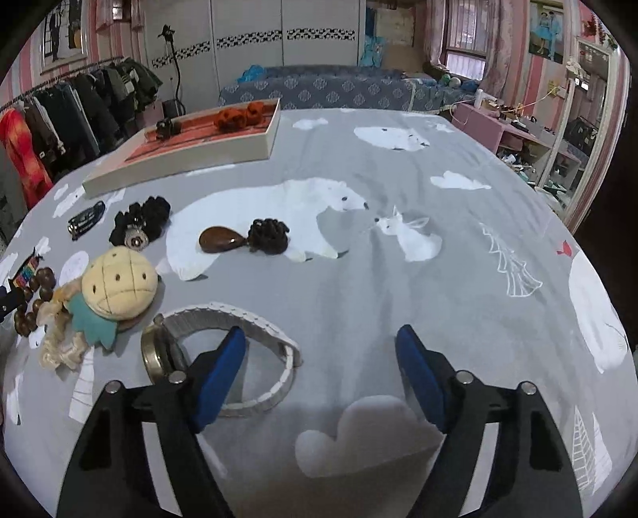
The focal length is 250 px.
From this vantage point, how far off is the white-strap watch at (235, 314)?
11.8 centimeters
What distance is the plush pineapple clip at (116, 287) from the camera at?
11.1 centimeters
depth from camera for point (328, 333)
12.7 centimeters
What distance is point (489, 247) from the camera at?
16.6 centimeters
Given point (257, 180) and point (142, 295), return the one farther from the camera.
point (257, 180)
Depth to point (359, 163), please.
25.4 centimeters
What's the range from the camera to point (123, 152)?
34.0 centimeters
